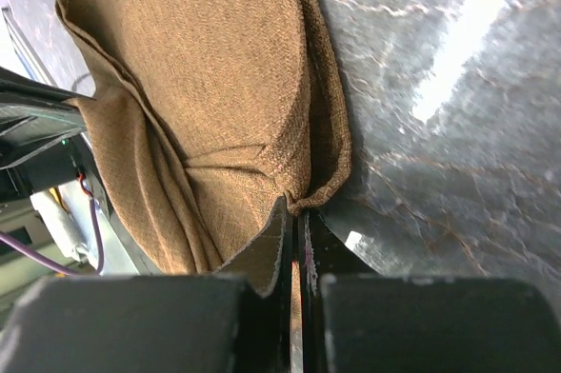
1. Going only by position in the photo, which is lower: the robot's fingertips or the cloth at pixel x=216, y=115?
the robot's fingertips
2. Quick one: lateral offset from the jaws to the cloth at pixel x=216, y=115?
3.9 centimeters to the left
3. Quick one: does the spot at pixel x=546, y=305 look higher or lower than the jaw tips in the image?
lower
